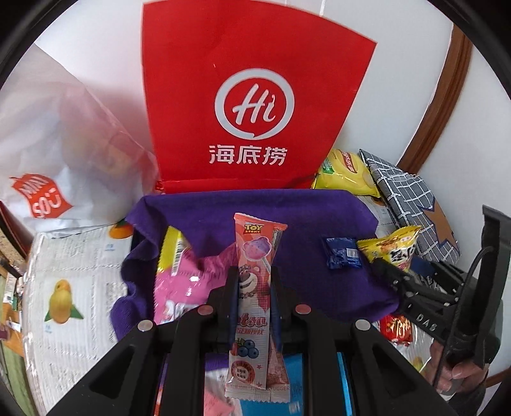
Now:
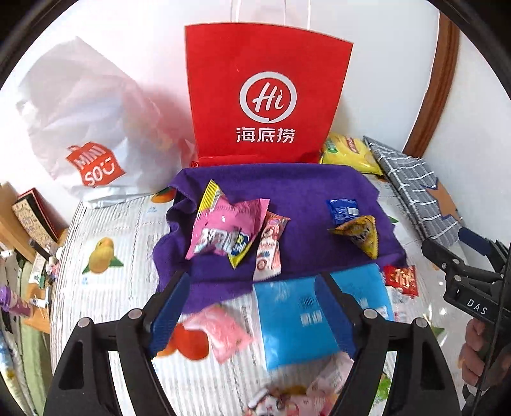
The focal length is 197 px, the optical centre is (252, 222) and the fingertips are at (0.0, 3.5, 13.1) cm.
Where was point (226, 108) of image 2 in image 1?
[197, 119]
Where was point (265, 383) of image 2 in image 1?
out of view
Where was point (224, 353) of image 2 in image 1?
out of view
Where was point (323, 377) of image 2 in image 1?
out of view
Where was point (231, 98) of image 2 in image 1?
[203, 106]
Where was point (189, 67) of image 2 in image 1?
[146, 64]
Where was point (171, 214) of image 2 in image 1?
[127, 268]
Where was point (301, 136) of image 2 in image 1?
[294, 156]
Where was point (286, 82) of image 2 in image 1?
[281, 85]
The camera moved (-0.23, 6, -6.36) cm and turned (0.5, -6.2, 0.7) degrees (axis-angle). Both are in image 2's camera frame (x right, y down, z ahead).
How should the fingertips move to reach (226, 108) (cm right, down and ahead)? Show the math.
Same point in image 1: (197, 119)
Lens distortion: too large to triangulate
Depth ≈ 24.7 cm
Right of the camera ≈ -3.7 cm
Down from the camera ≈ -16.4 cm
From the fingertips = (right, down, depth) - fingertips = (-3.7, -16.4, 24.7) - (0.0, 3.5, 13.1) = (-3.7, -19.9, 11.6) cm
Would the fingertips close on that exact spot? no
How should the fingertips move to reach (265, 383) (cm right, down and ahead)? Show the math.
Same point in image 1: out of view, so can't triangulate
Depth ≈ 16.5 cm
Right of the camera ≈ 1.4 cm
Down from the camera ≈ 17.9 cm
From the fingertips = (right, down, depth) - fingertips = (1.4, 17.9, 16.5) - (0.0, 3.5, 13.1) = (1.4, 14.4, 3.4) cm
Would the fingertips close on that exact spot? no
